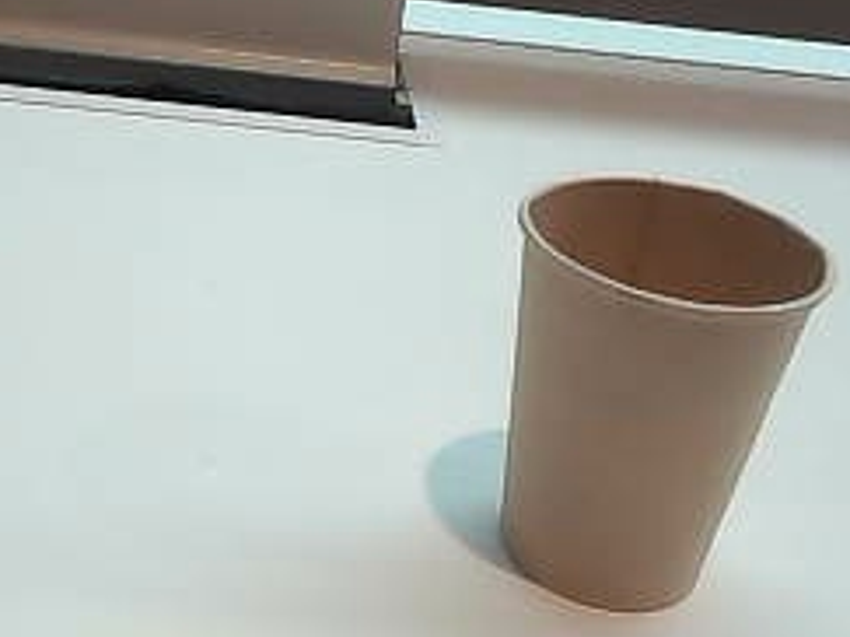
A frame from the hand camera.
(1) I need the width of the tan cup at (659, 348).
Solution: Just about 5.9 centimetres.
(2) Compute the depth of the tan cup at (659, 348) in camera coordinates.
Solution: The tan cup at (659, 348) sits about 35.7 centimetres away.
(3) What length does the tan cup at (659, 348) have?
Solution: Somewhere around 10.7 centimetres.
